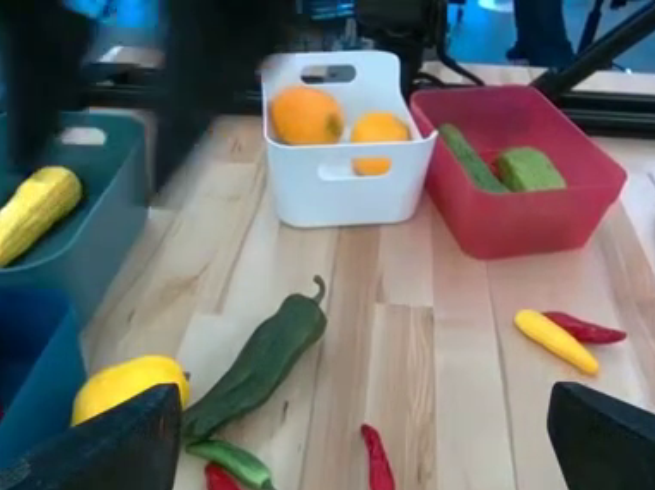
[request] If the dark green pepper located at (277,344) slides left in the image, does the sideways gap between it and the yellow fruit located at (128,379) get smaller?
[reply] yes
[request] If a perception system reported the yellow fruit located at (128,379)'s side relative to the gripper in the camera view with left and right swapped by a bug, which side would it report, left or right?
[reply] right
